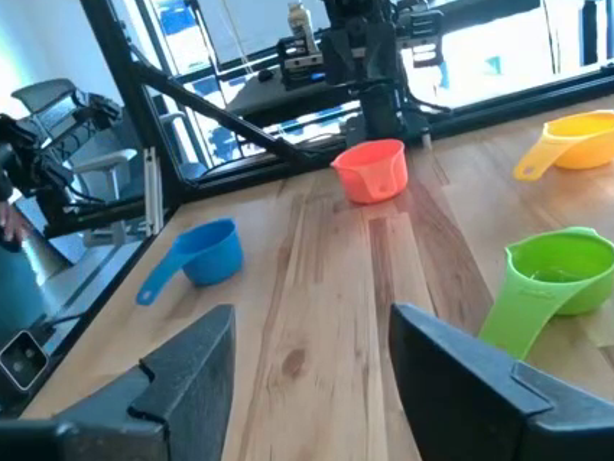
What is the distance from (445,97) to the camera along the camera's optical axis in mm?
793

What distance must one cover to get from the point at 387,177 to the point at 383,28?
16.2cm

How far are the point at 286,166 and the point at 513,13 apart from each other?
0.635 m

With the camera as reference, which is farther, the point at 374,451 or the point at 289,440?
the point at 289,440

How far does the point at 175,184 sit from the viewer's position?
784 mm

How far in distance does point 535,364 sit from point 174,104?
0.681 meters

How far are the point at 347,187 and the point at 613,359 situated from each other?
0.350 meters

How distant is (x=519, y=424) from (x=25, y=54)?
11.135 ft

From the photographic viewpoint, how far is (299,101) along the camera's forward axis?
1091 millimetres

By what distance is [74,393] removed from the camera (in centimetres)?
39.7

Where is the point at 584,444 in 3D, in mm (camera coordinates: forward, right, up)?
(51, 30, -23)

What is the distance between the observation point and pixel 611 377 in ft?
0.901

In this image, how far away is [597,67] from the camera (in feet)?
2.432

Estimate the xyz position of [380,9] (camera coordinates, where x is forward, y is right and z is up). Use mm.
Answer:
(530, 81, 245)

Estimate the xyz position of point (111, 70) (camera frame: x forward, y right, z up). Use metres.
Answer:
(0.701, -0.298, 0.245)

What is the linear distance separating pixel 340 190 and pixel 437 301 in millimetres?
298

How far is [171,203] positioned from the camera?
794 millimetres

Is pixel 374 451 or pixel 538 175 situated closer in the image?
pixel 374 451

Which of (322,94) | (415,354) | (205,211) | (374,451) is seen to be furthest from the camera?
(322,94)

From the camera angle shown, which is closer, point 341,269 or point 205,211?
point 341,269

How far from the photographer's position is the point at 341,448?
0.278 meters

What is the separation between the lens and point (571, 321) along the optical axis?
12.66 inches

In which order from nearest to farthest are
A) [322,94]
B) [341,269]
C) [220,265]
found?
[341,269]
[220,265]
[322,94]
